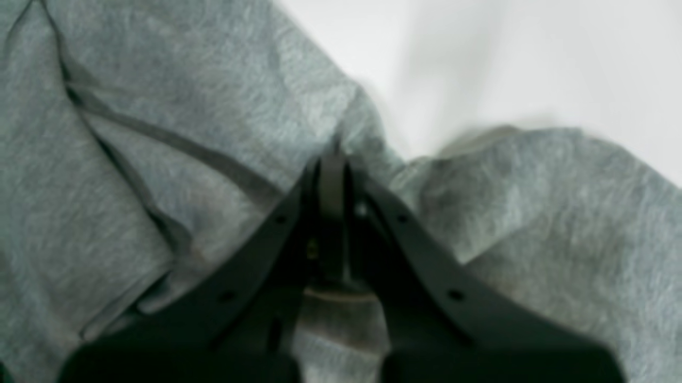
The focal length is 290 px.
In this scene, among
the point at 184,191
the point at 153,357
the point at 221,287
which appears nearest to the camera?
the point at 153,357

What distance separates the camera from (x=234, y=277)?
0.207 feet

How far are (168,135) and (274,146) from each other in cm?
4.8

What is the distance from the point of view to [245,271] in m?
0.065

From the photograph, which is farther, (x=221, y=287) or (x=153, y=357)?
(x=221, y=287)

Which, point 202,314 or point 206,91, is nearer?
point 202,314

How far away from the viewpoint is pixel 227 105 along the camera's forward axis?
13.0 cm

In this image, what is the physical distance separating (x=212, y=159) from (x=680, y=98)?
23.9 centimetres

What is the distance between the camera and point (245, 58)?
13.1 cm

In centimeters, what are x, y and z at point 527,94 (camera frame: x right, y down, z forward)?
(9.7, -5.1, 15.2)

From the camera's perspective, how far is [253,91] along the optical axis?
5.15 inches

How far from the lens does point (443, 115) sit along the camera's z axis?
152 mm

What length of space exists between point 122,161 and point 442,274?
5.48 inches

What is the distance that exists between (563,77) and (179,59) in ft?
0.620

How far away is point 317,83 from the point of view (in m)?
0.130

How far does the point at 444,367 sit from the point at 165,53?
154 millimetres

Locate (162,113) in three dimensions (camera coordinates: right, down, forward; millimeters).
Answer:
(-81, -36, 131)

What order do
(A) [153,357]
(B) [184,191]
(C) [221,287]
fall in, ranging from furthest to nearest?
1. (B) [184,191]
2. (C) [221,287]
3. (A) [153,357]

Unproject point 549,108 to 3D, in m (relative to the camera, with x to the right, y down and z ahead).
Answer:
(0.108, -0.044, 0.152)

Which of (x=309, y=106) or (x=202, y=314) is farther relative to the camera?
(x=309, y=106)

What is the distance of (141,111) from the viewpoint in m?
0.131

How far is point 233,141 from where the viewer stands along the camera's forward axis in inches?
5.12
